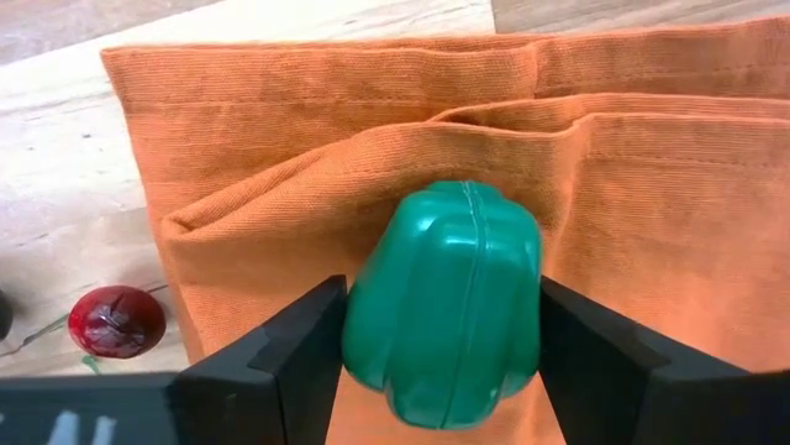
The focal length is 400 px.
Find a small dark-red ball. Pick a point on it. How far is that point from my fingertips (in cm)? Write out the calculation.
Where the fingertips would meet: pixel (441, 291), depth ~ 10.9 cm
Small dark-red ball: pixel (116, 320), depth ~ 11.4 cm
Forward = object depth - fingertip depth = 11.4 - 10.9 = 0.5 cm
Right of the fingertips ~ -9.3 cm
Down from the fingertips ~ 1.0 cm
Straight-line distance = sqrt(forward**2 + right**2 + down**2) = sqrt(0.5**2 + (-9.3)**2 + 1.0**2) = 9.4 cm
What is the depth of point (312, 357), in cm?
7.4
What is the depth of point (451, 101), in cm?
9.5
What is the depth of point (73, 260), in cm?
12.5
